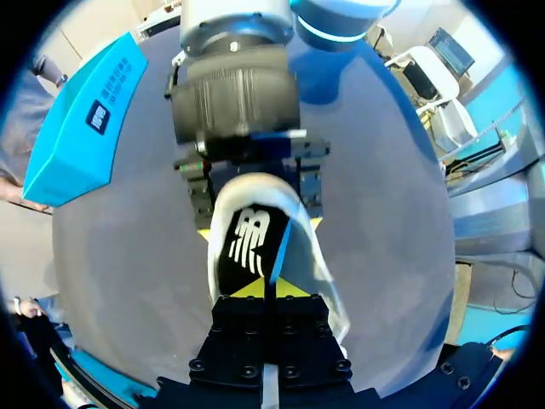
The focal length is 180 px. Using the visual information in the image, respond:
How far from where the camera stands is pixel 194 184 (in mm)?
153

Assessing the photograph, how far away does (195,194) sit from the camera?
0.510ft

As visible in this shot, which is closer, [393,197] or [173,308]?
[173,308]

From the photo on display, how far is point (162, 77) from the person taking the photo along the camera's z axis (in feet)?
0.88

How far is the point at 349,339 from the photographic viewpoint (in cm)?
19.2

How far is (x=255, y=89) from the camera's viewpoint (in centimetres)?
6.3

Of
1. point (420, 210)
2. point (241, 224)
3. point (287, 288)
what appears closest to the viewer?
point (287, 288)

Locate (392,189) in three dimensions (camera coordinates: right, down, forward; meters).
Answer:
(0.188, -0.029, 0.232)

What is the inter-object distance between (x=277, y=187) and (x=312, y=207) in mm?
60

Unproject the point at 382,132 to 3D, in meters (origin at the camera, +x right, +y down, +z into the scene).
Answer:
(0.194, -0.132, 0.250)

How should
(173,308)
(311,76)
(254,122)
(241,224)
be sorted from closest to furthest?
(254,122)
(241,224)
(173,308)
(311,76)

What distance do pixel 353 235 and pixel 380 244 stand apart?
47 millimetres

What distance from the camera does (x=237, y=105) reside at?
6.3cm

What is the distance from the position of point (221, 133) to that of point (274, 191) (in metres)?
0.05

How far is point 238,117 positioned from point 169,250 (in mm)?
211

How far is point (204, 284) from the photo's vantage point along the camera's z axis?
0.668 feet

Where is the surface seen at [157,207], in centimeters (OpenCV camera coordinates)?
(-16.0, -0.2, 21.8)

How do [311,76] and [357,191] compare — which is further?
[311,76]

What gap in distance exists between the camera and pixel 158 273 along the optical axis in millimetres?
203

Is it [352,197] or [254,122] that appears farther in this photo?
[352,197]

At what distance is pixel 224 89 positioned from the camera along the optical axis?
6.0 centimetres

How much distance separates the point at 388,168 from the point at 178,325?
15.52 inches

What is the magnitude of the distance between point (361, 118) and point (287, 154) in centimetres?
21.7
